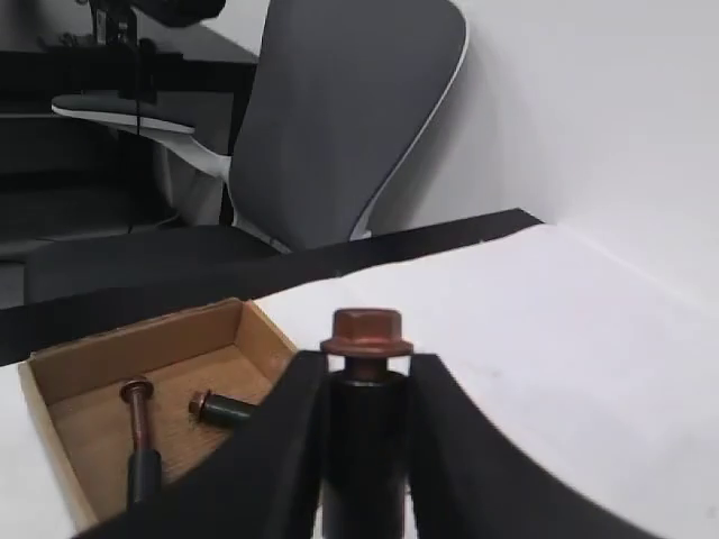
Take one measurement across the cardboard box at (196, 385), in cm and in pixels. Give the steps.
Physical size ≈ 15.4 cm
Opposite edges: (49, 446), (293, 346)
Size in the image = √((293 - 49)² + (446 - 346)²) = 264 px
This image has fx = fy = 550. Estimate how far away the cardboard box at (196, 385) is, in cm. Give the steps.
Depth = focal length · physical size / size in the image = 550 · 15.4 / 264 = 32.1 cm
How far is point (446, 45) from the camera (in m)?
0.79
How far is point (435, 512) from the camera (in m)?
0.09
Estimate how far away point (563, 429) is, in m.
0.43
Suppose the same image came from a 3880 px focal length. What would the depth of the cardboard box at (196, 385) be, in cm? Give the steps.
Depth = focal length · physical size / size in the image = 3880 · 15.4 / 264 = 226.3 cm
